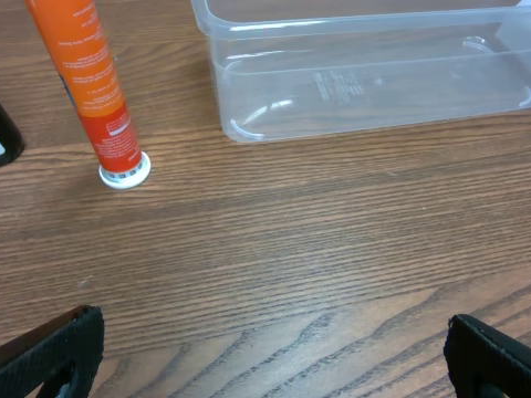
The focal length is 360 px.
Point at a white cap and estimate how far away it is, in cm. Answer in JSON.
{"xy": [123, 180], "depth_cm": 23.9}
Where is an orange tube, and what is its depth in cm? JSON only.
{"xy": [66, 18], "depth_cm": 15.5}
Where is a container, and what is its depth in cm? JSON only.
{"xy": [332, 65], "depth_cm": 22.4}
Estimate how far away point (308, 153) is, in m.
0.272
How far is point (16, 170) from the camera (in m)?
0.249
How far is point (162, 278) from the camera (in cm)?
20.9
